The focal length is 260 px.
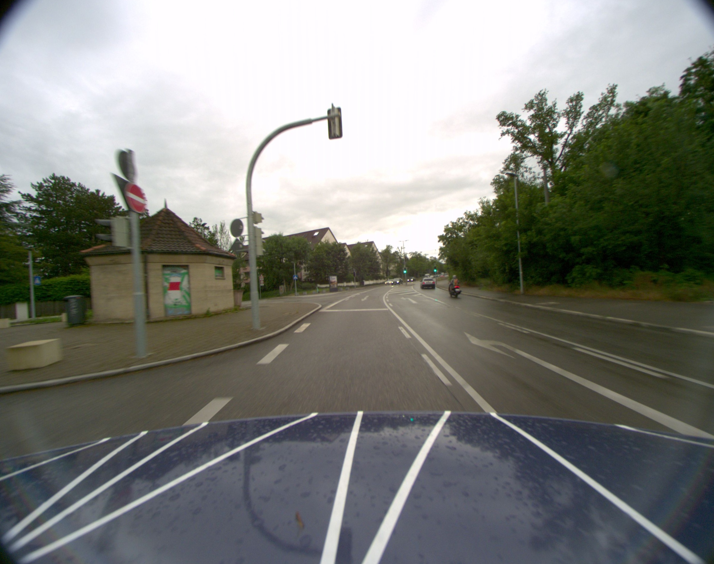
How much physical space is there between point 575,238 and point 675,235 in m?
4.40

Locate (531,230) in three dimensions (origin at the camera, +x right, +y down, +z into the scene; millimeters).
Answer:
(11128, -3256, 16324)

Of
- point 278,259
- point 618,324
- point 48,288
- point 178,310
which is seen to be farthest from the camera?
point 278,259

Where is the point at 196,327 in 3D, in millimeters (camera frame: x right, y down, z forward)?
(-5590, 1588, 9112)

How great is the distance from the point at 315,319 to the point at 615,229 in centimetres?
1826

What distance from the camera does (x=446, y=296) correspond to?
69.6ft

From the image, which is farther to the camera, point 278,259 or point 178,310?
point 278,259

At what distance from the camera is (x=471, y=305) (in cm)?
1461

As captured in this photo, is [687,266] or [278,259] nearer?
[687,266]

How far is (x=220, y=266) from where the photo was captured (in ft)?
38.0

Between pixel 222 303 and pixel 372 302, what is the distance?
31.4 feet

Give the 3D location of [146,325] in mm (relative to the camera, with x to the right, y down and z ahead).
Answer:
(-7448, 1556, 9280)

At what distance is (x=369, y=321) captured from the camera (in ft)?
33.0

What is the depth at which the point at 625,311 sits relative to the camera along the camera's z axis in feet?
30.2

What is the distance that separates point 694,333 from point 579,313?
3.36 metres

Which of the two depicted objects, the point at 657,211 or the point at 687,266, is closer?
the point at 657,211

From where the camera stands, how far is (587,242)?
13.0 meters

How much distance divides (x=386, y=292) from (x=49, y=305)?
96.7ft

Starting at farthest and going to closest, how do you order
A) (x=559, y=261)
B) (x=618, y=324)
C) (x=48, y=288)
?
(x=48, y=288) → (x=559, y=261) → (x=618, y=324)

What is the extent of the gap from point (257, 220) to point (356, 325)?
16.0ft

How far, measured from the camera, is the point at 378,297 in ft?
73.2

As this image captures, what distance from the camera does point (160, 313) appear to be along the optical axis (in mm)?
9579

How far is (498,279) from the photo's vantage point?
24383 millimetres
